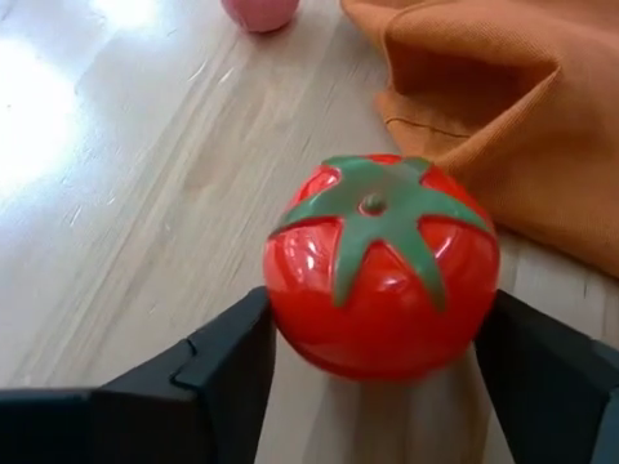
From the camera, how far is the green calyx at (381, 200) in cm? Answer: 8.5
Is the pink ball at (266, 21) beyond where the jaws end up after a 20 centimetres advance along their pointing direction? Answer: no
lateral delta fingertips to the pink ball at (266, 21)
Measure in cm. Use signs: + is left. Answer: 4.1
